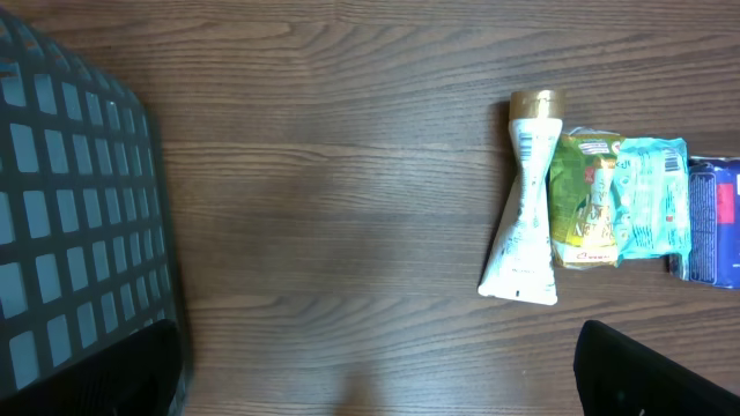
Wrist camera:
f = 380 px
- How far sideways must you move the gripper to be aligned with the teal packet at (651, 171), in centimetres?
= 27.9 right
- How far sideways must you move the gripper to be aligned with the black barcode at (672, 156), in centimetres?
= 30.0 right
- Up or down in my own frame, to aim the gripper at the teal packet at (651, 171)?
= down
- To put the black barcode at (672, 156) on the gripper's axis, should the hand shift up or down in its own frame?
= down
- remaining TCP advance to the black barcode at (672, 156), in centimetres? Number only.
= 28.6
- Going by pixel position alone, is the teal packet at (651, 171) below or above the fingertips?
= above
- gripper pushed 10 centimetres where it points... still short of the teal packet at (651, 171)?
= yes
